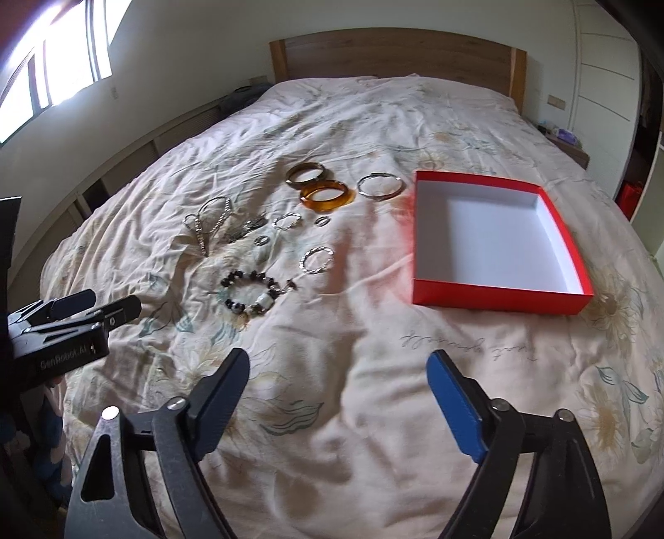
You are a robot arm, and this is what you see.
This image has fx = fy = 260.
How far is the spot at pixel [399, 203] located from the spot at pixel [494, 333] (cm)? The distance is about 22.0 cm.
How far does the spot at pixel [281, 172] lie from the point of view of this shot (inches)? It's about 17.0 in away.
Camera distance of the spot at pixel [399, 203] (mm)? Roughly 343 mm from the viewpoint.
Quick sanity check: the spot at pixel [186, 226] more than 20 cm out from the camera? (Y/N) Y
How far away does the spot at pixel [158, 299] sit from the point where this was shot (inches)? I'd estimate 9.9 in.
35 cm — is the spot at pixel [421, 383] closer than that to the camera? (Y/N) Y
